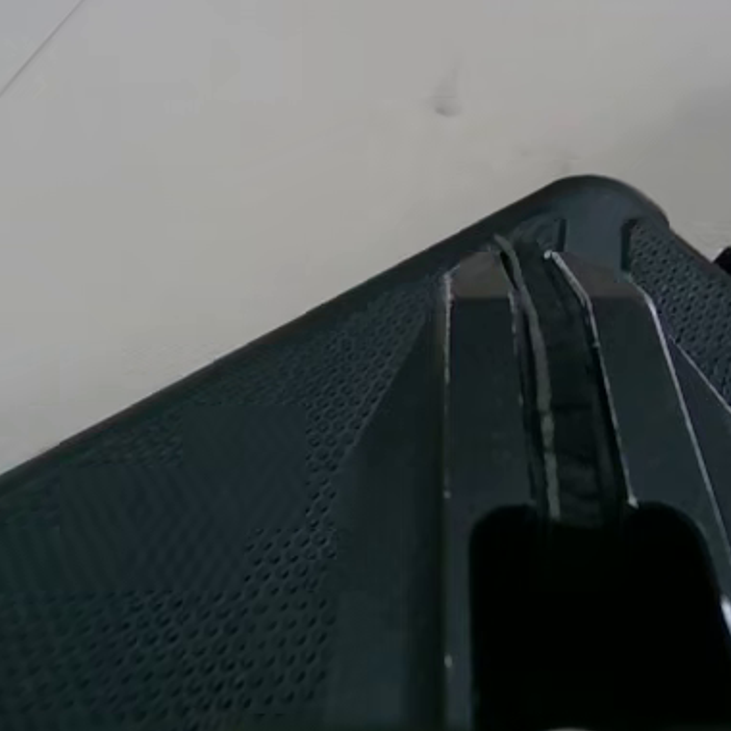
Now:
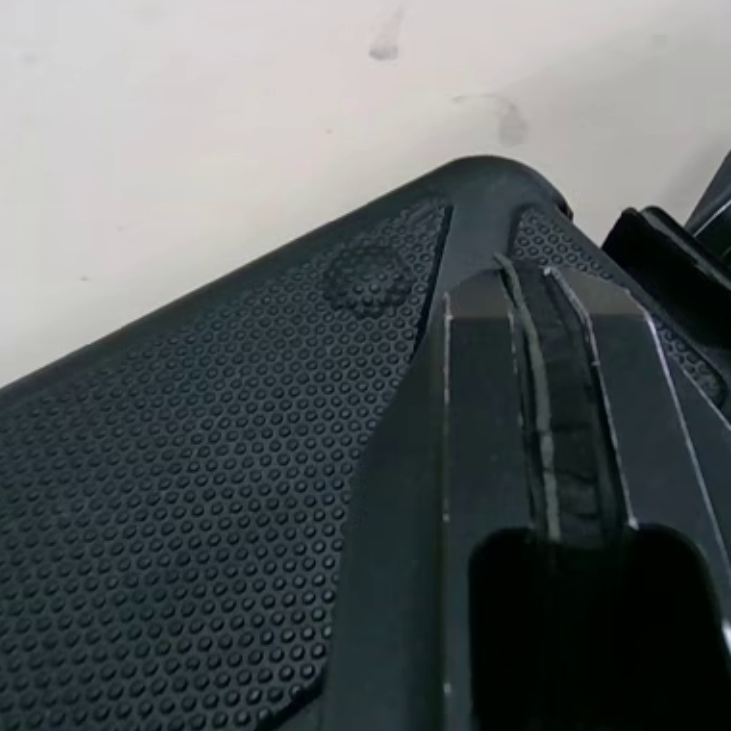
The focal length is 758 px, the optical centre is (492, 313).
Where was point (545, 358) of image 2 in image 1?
on the gripper
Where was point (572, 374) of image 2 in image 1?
on the gripper
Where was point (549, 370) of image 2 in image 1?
on the gripper
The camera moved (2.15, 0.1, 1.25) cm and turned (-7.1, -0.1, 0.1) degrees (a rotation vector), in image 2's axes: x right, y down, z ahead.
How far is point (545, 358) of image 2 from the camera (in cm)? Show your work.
Same point in image 1: it moves with the camera, so can't triangulate
Depth ≈ 6.8 cm
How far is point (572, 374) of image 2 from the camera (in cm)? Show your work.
Same point in image 1: it moves with the camera, so can't triangulate
Depth ≈ 6.7 cm
